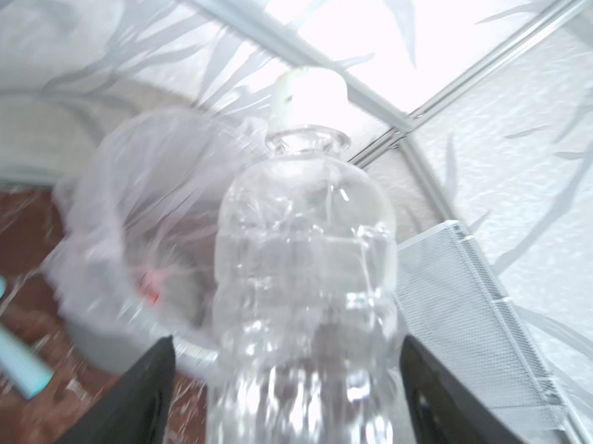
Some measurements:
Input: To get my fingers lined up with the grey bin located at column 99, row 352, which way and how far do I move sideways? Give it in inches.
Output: left by 10.0 in
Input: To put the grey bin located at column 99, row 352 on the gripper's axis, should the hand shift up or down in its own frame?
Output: down
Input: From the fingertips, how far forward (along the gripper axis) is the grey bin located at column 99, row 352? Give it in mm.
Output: 194 mm
